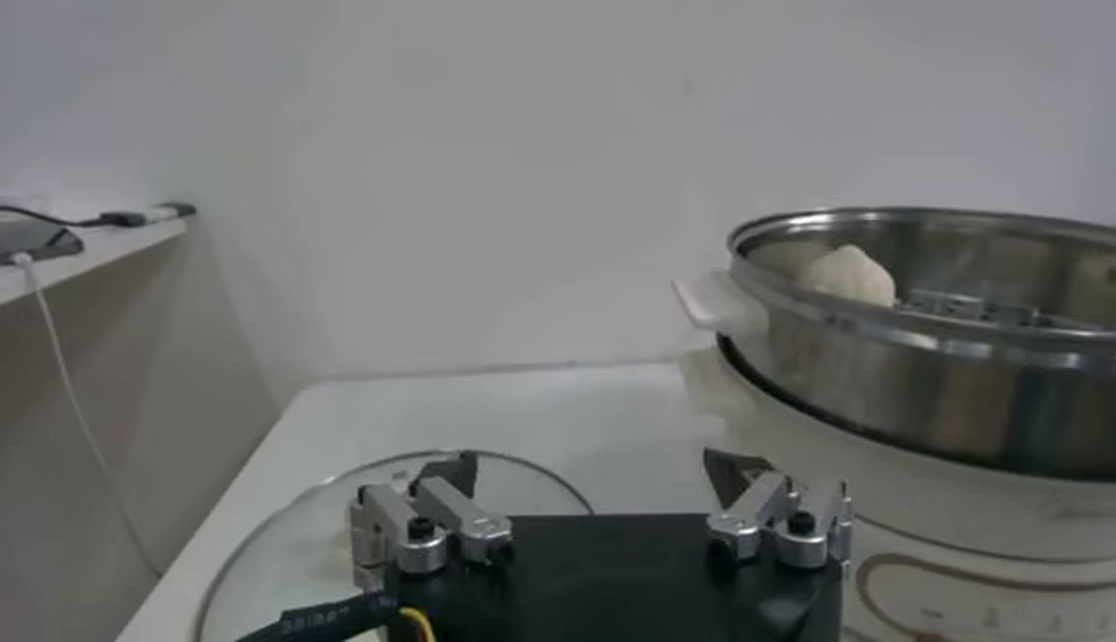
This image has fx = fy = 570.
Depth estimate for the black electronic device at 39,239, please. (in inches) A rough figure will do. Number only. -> 19
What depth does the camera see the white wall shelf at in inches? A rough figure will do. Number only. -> 20
